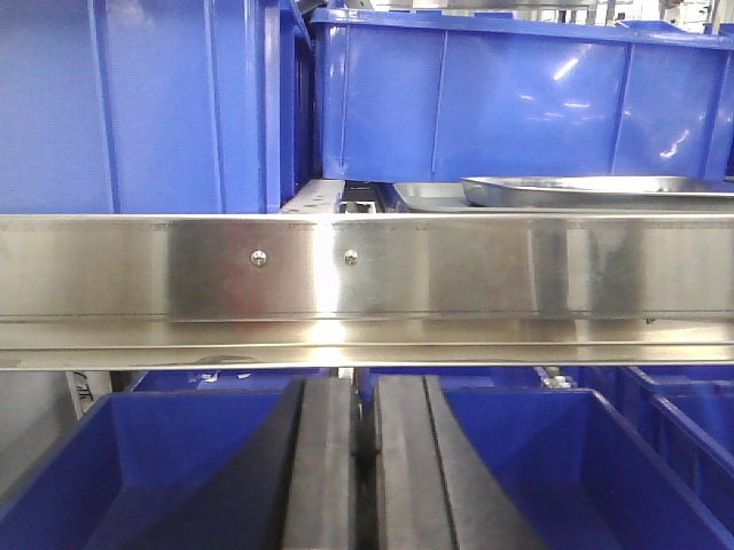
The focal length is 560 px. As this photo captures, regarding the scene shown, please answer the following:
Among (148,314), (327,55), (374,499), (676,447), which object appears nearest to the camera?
(374,499)

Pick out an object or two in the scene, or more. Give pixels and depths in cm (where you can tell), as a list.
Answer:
- polished steel beam (459, 269): 34.6 cm
- silver trays (596, 189)

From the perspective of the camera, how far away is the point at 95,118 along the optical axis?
359 mm

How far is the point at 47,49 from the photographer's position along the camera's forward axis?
1.148ft

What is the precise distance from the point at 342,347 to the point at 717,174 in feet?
1.719

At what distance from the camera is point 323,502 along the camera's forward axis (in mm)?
77

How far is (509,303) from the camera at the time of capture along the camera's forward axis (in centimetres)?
35.1

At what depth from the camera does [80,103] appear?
35.8cm

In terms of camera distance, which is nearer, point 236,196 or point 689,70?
point 236,196

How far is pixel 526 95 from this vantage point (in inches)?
23.31

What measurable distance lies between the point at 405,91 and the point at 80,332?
0.388 m

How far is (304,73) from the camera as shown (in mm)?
620

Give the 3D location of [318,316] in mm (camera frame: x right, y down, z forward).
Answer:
(-21, 41, 352)

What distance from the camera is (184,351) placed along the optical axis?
13.66 inches

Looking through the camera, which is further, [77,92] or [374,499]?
[77,92]

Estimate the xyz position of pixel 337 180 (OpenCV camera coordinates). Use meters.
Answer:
(-0.015, -0.075, 0.604)

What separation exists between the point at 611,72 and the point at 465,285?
1.255 feet

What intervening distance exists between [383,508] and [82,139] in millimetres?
350
